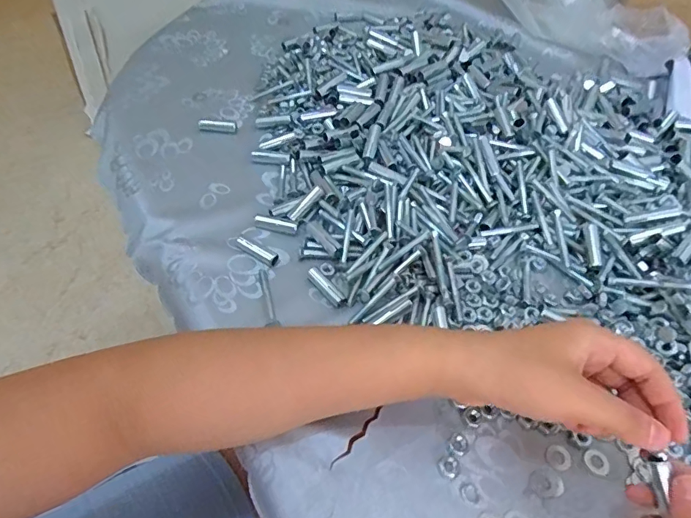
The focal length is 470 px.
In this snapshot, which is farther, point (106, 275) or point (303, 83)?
point (106, 275)

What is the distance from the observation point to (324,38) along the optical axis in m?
0.60

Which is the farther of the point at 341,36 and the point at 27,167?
the point at 27,167

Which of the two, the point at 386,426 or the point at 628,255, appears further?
the point at 628,255

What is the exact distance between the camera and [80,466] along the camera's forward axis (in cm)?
25.9

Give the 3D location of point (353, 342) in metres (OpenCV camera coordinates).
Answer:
(0.004, 0.050, 0.284)

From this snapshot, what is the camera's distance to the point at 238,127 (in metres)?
0.50

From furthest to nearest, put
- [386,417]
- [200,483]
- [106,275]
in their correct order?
[106,275] > [200,483] > [386,417]

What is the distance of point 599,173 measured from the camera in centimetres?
47.2

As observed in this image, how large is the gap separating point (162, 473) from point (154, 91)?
0.42 metres

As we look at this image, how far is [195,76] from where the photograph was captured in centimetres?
56.9

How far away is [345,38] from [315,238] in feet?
1.06

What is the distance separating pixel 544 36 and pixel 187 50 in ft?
1.62

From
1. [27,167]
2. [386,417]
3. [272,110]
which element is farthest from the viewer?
[27,167]

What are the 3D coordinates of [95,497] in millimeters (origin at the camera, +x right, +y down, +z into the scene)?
(-243, 232, 439)

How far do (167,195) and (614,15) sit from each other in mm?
613

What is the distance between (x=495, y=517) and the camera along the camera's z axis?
302 millimetres

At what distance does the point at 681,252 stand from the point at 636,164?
13.3 cm

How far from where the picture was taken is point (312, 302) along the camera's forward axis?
383 millimetres

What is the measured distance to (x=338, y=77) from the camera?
0.54 meters

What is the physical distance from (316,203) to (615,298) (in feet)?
0.85

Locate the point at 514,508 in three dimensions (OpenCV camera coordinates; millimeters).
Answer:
(106, 158, 308)

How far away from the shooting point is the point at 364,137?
1.549ft
